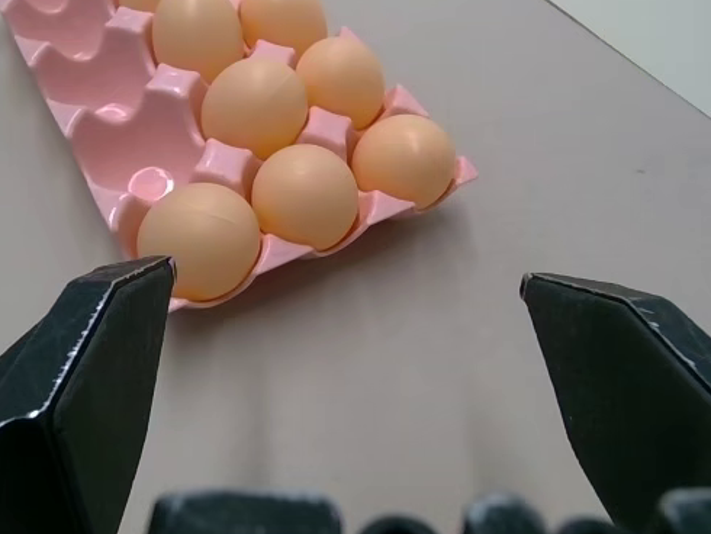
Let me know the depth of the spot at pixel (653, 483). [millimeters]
Close to 73 millimeters.
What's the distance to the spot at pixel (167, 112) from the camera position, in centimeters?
Maybe 22.2 centimeters.
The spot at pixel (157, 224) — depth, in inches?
That's 7.1 inches.
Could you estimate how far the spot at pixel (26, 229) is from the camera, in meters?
Its depth is about 0.217 meters.
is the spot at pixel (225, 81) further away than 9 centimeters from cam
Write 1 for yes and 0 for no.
1
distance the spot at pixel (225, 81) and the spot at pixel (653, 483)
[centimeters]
Just about 19.5 centimeters.
